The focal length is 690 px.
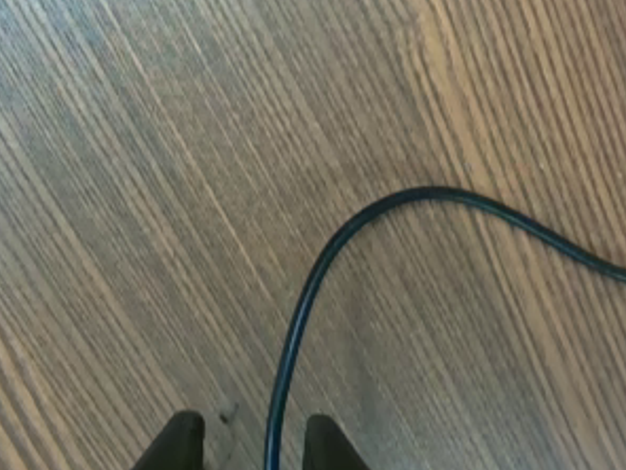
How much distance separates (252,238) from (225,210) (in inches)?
0.40

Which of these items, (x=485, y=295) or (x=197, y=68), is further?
(x=485, y=295)

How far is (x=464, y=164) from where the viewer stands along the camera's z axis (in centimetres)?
18.0

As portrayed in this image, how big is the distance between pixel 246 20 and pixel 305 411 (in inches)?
4.09

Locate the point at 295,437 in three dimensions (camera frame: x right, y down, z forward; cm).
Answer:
(-0.5, 5.5, 19.0)

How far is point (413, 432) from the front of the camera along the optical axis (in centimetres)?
19.4

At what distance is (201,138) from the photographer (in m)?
0.17

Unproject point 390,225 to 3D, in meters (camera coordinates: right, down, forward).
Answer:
(0.020, -0.003, 0.181)

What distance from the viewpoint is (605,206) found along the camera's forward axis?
18.7 cm

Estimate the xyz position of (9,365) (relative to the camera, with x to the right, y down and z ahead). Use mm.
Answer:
(-80, 34, 176)

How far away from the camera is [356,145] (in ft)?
0.57

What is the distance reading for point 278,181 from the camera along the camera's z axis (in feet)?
0.57

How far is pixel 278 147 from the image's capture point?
0.17 m

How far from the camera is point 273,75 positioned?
0.555 feet

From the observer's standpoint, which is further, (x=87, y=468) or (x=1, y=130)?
(x=87, y=468)

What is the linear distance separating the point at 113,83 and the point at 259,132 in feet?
0.12

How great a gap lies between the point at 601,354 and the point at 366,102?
0.10 metres

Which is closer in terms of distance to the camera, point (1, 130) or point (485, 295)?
point (1, 130)

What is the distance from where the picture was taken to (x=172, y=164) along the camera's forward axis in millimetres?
171

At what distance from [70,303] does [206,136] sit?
0.184 ft
